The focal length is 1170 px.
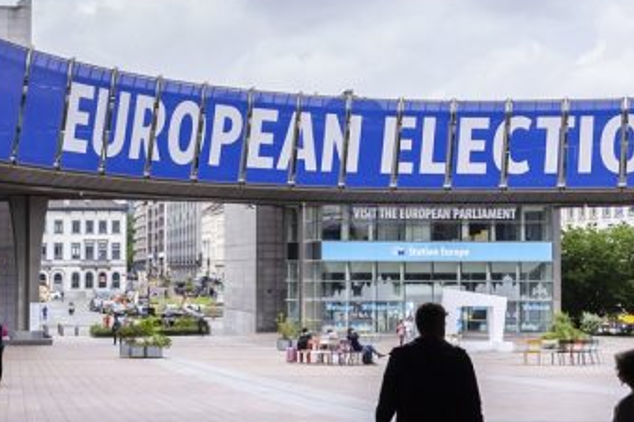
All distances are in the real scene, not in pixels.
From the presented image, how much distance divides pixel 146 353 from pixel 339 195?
12741 millimetres

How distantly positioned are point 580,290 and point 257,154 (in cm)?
3693

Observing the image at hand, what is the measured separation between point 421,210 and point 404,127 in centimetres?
745

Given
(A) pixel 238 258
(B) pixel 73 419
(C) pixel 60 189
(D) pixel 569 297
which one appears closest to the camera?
(B) pixel 73 419

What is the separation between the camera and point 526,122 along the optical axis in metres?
44.2

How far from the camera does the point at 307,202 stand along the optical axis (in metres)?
45.4

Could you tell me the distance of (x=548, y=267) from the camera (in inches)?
2003

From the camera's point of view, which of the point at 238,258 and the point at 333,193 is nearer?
the point at 333,193

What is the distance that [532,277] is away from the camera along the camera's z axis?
51.1 m

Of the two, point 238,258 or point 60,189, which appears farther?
point 238,258

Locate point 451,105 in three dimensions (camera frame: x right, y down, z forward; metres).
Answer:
(4.80, -3.79, 43.49)

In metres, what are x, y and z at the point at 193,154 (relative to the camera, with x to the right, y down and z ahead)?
(-4.22, -1.95, 40.16)

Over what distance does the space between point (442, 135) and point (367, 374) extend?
55.3ft

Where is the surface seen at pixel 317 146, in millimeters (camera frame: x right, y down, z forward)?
(-27, -2309, 42719)

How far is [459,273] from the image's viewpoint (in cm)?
5081

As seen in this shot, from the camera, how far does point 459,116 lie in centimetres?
4379

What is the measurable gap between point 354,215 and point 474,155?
7.48m

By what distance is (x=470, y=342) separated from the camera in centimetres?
4321

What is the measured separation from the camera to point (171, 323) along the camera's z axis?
2056 inches

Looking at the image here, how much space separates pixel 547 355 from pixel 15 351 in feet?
56.0

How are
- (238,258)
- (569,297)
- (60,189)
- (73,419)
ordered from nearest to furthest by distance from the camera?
(73,419) < (60,189) < (238,258) < (569,297)

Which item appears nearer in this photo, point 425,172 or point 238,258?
point 425,172

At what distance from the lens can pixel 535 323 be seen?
51.1m
